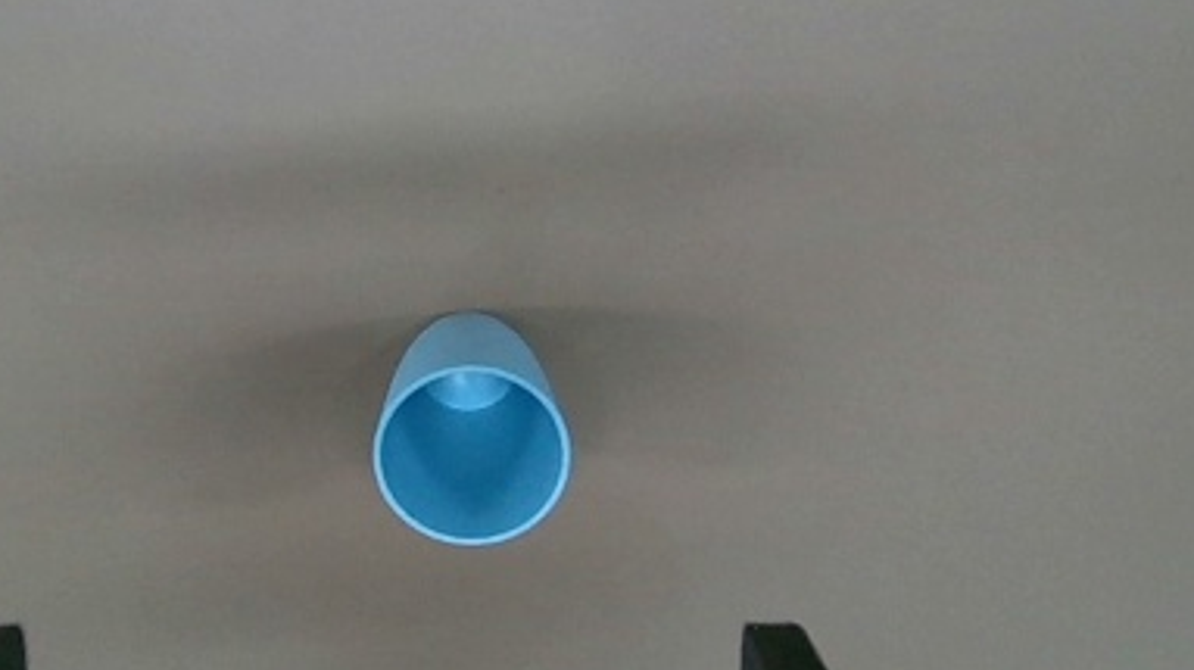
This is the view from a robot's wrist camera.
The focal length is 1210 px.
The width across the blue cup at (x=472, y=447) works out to 8.4 centimeters.
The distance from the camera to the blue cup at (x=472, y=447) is 56.8 centimeters.
